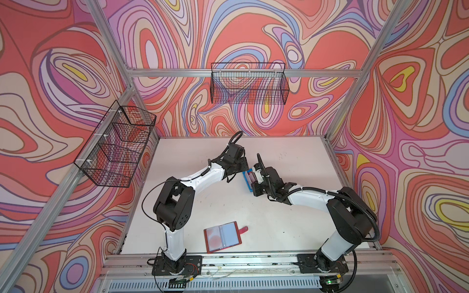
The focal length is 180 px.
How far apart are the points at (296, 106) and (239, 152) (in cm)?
59.1
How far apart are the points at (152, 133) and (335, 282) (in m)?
1.265
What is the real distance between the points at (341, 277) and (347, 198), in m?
0.425
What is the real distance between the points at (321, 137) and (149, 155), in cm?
119.4
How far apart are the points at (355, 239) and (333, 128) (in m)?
0.921
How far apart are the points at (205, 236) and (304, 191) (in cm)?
49.0
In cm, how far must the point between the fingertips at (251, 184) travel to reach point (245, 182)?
6.4
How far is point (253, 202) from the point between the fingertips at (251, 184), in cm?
9.4
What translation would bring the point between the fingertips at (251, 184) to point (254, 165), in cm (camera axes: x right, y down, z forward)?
0.8, -10.5, -8.1
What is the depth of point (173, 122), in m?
1.191
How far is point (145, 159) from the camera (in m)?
1.130
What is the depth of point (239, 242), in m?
0.800
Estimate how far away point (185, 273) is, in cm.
72.2
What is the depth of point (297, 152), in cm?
116.4
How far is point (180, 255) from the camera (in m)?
0.635
